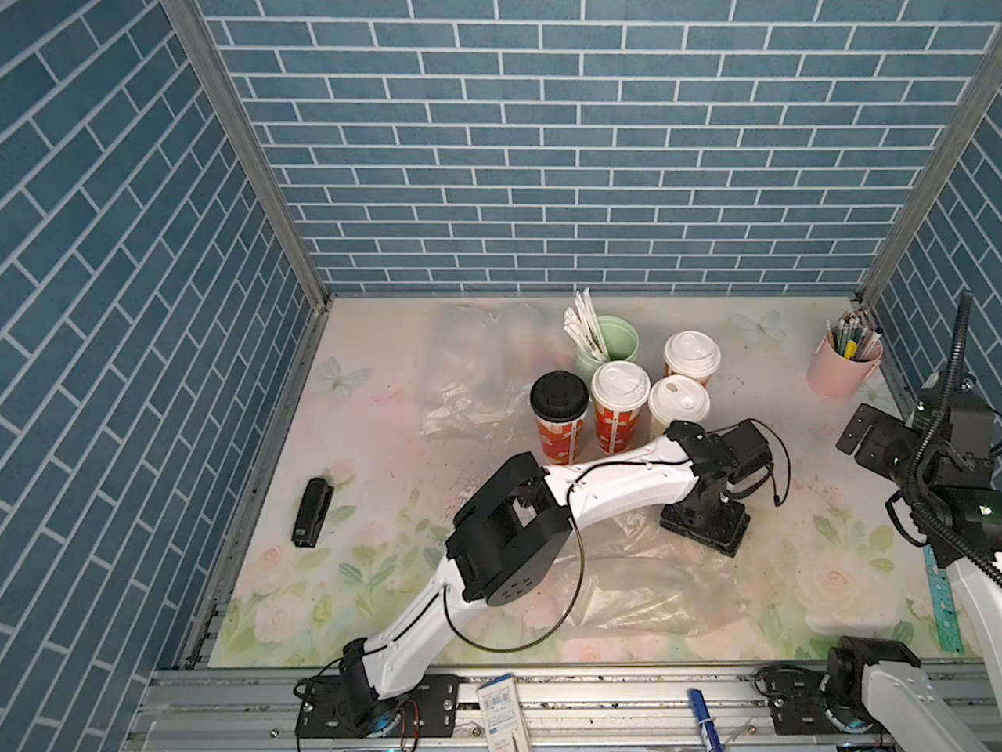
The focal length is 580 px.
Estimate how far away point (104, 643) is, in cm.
69.0
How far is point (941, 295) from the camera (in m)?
1.034
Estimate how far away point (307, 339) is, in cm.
121.9
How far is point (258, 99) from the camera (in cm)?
93.5
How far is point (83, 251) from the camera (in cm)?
65.7
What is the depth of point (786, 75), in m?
0.907
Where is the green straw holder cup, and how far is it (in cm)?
(620, 335), 100.5 cm
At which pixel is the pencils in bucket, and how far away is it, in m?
(857, 336), 0.965 m
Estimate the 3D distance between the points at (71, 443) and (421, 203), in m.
0.650
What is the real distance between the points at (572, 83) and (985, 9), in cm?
61.1
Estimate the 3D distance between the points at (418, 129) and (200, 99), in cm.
32.3
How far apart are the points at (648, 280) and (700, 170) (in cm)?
28.2
